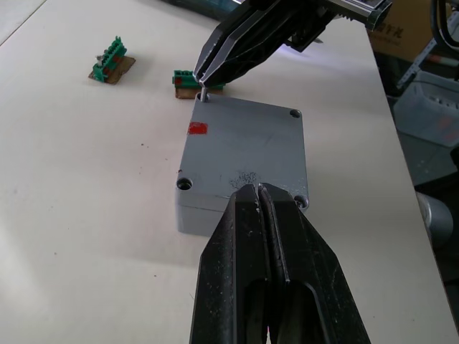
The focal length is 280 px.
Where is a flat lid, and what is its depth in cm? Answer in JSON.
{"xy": [244, 143], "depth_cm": 16.6}
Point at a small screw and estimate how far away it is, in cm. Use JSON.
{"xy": [204, 96], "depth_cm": 17.6}
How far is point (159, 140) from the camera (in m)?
0.23
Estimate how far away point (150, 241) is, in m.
0.18
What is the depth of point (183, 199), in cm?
15.2
